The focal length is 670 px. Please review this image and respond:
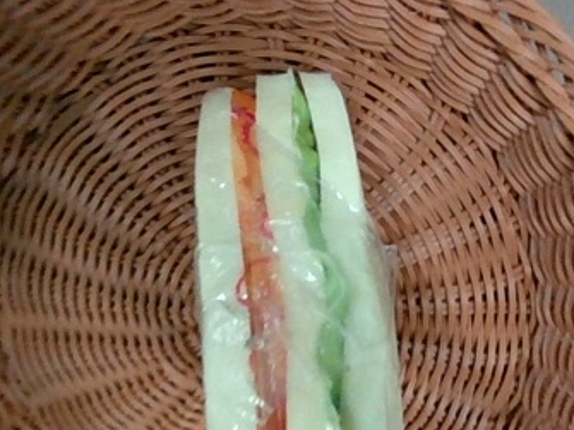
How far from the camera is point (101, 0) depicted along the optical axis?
235 millimetres

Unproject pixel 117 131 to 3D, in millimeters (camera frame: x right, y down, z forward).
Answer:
(-62, -31, 261)

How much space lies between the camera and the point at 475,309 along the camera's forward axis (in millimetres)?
244

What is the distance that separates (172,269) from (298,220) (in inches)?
3.91

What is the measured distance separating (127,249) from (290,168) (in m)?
0.103

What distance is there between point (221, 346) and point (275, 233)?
1.30 inches

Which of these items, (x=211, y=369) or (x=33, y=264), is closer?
(x=211, y=369)

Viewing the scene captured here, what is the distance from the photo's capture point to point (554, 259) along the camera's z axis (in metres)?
0.230

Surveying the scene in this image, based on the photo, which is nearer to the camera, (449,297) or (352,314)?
(352,314)

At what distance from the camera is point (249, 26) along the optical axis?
24.9cm

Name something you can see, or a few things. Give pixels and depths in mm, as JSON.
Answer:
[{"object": "sandwich", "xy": [295, 324], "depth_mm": 166}, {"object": "basket", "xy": [525, 168], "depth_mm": 224}]

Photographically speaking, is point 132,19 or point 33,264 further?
point 33,264

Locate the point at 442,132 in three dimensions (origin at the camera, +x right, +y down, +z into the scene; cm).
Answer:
(5.8, -3.0, 24.1)

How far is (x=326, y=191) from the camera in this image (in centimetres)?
19.1

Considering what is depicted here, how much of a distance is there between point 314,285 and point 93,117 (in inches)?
5.19

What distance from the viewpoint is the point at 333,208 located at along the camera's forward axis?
0.188 metres

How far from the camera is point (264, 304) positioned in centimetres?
17.0

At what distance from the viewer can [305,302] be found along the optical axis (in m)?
0.169
